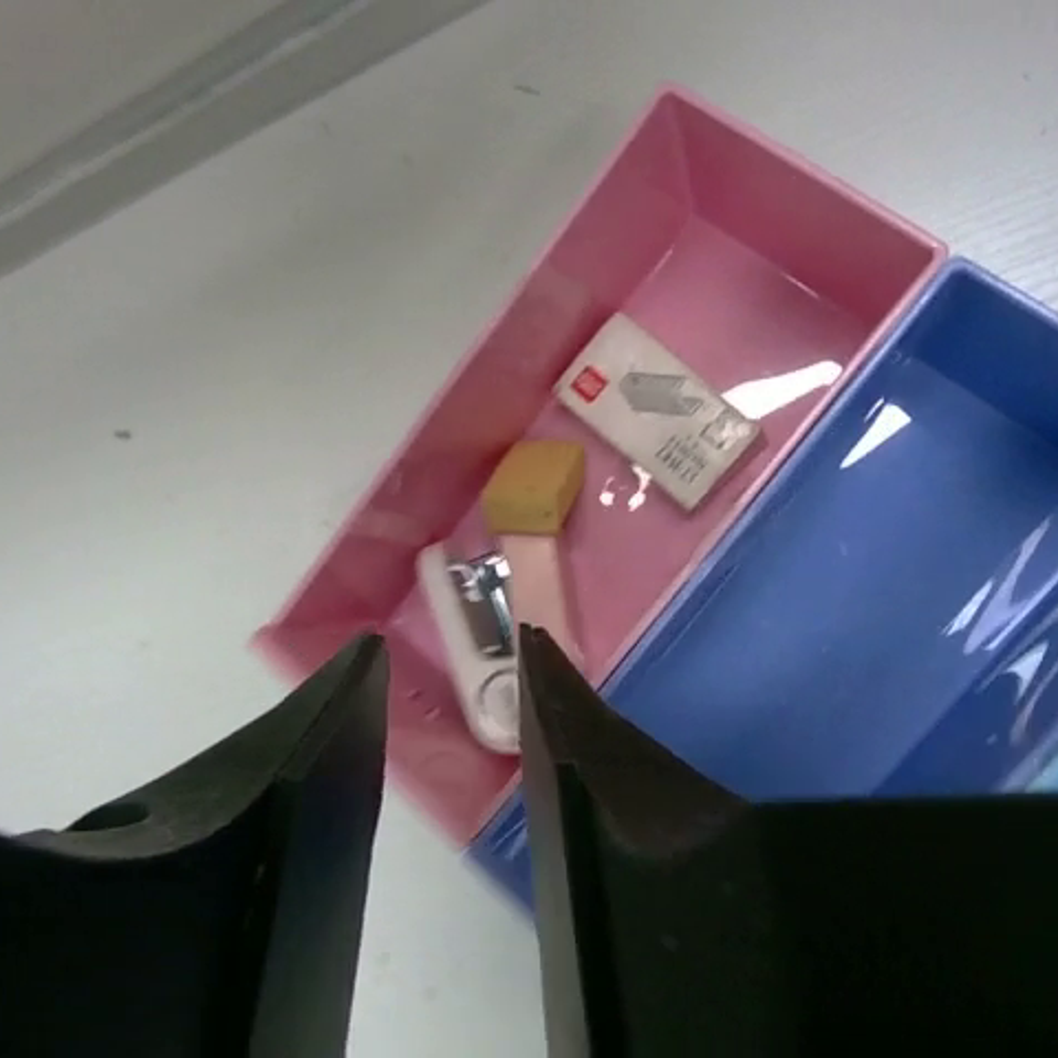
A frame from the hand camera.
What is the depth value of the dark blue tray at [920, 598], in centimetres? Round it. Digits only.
23

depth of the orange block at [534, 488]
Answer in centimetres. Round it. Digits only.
24

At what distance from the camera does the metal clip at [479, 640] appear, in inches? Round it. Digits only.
10

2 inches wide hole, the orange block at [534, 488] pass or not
yep

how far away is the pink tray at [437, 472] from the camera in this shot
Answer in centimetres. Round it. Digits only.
23

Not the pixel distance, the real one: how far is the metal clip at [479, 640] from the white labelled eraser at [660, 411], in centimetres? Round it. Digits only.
8

